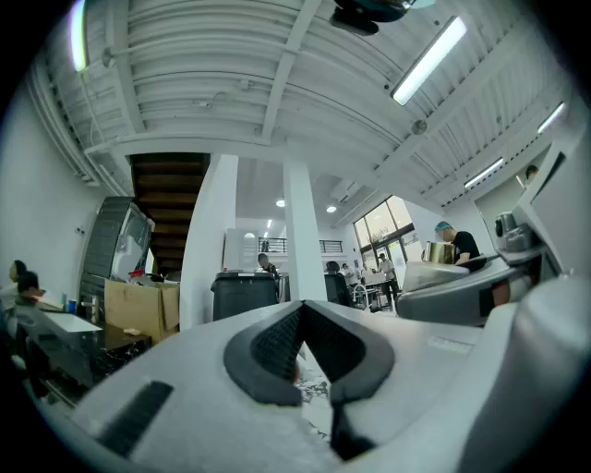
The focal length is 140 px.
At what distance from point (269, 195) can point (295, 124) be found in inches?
179.89

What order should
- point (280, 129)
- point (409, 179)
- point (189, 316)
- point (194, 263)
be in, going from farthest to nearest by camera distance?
point (409, 179), point (280, 129), point (194, 263), point (189, 316)

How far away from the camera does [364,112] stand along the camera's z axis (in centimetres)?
123.0

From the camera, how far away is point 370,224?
6266 millimetres

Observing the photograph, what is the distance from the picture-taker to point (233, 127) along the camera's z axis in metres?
1.284

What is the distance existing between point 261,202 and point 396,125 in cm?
556.4

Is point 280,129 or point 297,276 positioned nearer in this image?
point 297,276

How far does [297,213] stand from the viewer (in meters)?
1.148

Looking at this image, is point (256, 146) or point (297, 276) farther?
point (256, 146)

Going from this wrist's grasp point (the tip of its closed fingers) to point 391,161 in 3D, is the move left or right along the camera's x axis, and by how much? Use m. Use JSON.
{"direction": "right", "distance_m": 1.452}

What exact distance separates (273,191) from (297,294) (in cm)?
533.9

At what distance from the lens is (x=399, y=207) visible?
201.27 inches

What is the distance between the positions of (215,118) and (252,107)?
0.441m

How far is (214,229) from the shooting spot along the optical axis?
1.511m

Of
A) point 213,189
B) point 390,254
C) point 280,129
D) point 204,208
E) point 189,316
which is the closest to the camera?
point 189,316

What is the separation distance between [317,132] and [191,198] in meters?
1.944

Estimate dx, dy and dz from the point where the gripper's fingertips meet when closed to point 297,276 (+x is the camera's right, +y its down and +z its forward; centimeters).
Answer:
(-1.2, 23.5, 84.0)

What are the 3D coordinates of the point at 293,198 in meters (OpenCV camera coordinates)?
(-0.045, -0.324, 1.194)

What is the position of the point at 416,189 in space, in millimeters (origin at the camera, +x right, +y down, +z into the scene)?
(2697, -1045, 2574)

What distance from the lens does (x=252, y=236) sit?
7.513 ft

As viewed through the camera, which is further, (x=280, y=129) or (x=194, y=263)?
(x=280, y=129)

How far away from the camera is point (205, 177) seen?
3.988 feet

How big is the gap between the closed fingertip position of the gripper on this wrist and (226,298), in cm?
114.6

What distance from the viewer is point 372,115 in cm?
125.0

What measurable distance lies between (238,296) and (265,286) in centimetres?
23.7

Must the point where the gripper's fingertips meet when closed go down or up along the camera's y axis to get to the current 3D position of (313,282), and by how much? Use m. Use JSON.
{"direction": "down", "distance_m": 0.284}

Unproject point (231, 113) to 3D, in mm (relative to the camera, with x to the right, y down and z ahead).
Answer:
(-734, -1340, 1155)
